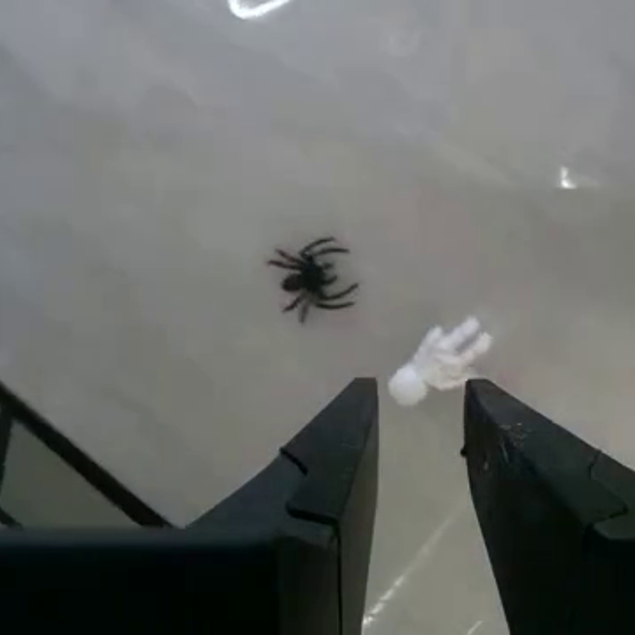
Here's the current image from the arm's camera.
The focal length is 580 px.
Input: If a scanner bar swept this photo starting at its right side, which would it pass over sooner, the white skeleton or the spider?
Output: the white skeleton
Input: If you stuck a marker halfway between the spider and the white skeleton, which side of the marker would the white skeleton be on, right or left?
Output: right
